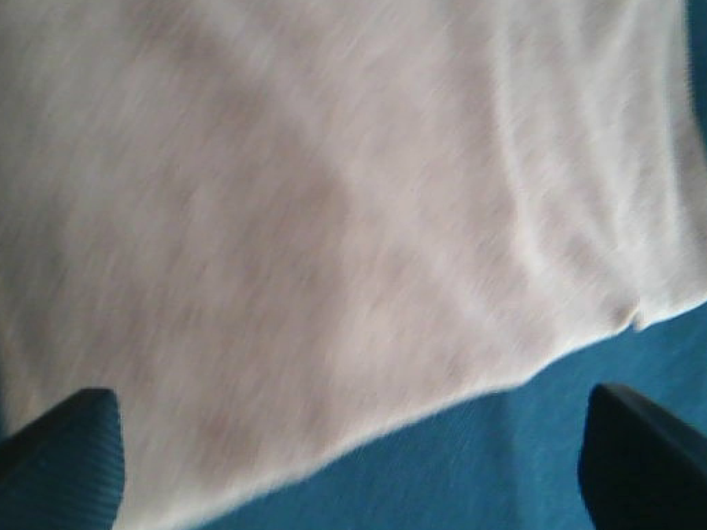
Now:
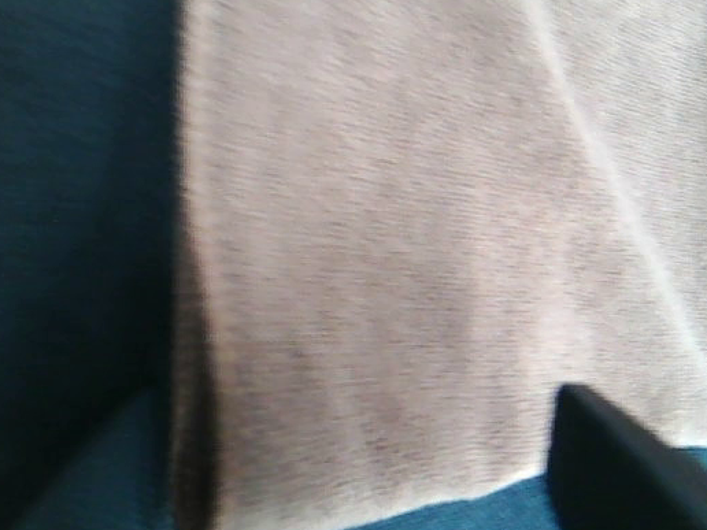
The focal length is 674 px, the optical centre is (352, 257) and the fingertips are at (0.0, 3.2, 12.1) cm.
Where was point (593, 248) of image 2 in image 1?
[376, 254]
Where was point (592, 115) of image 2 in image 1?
[354, 146]
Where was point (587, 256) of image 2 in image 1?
[372, 262]
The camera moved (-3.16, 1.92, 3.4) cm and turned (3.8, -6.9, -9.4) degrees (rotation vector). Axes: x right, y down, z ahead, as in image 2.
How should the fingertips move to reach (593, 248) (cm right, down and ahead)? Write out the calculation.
Match in image 1: (376, 254)
Lens distortion: small
With the camera's turn undone = (376, 254) rotated by (-3.8, 6.9, 9.4) degrees = (454, 310)
Shift in x = 454 − 593 = -139 px
Pixels from centre = 454 − 352 = 102 px
Depth = (focal length × move right − pixels from centre × move ahead) ÷ shift = (674 × (-3.16) − 102 × 3.4) ÷ (-139) = (-2129.84 − 346.8) ÷ (-139) = -2476.64 ÷ (-139) = 17.8 cm
Right of the camera = (x − centre x) × depth ÷ focal length = (593 − 352) × 17.8 ÷ 674 = 6.4 cm
Down from the camera = (y − centre y) × depth ÷ focal length = (248 − 257) × 17.8 ÷ 674 = -0.2 cm
From the fingertips = (right, down, depth) − fingertips = (6.4, -0.2, 17.8) − (0.0, 3.2, 12.1) = (6.4, -3.4, 5.7) cm
Would closing now pinch that exact spot? no
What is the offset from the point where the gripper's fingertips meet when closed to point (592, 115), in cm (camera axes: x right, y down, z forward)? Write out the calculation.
Match in image 1: (354, 146)
Lens distortion: small
With the camera's turn undone = (354, 146) rotated by (-3.8, 6.9, 9.4) degrees = (449, 199)
Shift in x = 449 − 592 = -143 px
Pixels from centre = 449 − 352 = 97 px
Depth = (focal length × move right − pixels from centre × move ahead) ÷ shift = (674 × (-3.16) − 97 × 3.4) ÷ (-143) = (-2129.84 − 329.8) ÷ (-143) = -2459.64 ÷ (-143) = 17.2 cm
Right of the camera = (x − centre x) × depth ÷ focal length = (592 − 352) × 17.2 ÷ 674 = 6.1 cm
Down from the camera = (y − centre y) × depth ÷ focal length = (115 − 257) × 17.2 ÷ 674 = -3.6 cm
From the fingertips = (right, down, depth) − fingertips = (6.1, -3.6, 17.2) − (0.0, 3.2, 12.1) = (6.1, -6.8, 5.1) cm
Would closing now pinch that exact spot? no
